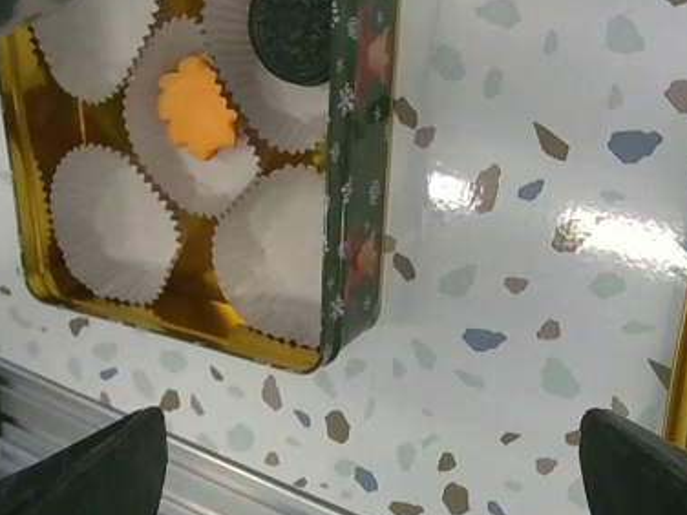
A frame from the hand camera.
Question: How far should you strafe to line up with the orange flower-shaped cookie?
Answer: Left: 8.0 cm

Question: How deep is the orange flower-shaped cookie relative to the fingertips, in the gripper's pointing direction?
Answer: Roughly 19.8 cm

